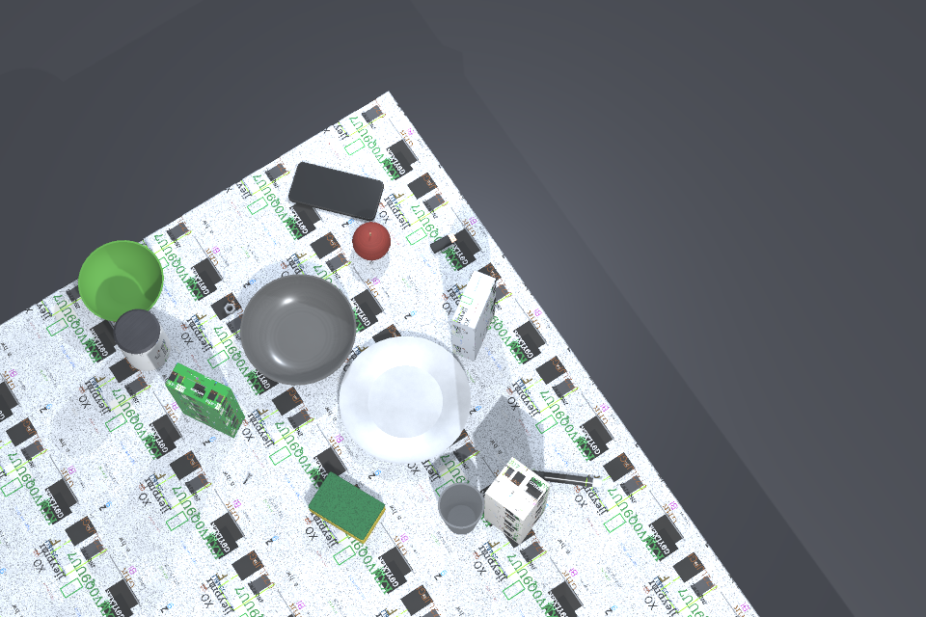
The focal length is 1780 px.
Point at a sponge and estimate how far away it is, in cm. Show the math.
Pixel: (346, 507)
Edge pixels: (318, 490), (375, 525)
Size in pixels = sqrt((375 - 318)**2 + (525 - 490)**2) = 67 px
Physical size ~ 10.5 cm
Distance from the camera = focal length * physical size / size in pixels = 1780 * 10.5 / 67 = 279.0 cm
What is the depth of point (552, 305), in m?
3.56
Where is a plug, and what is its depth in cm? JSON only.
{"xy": [443, 243], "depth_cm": 294.5}
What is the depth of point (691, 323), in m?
3.55
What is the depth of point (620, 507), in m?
2.82
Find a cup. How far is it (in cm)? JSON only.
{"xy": [461, 507], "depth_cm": 281.9}
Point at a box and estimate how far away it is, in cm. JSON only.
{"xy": [205, 400], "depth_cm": 268.7}
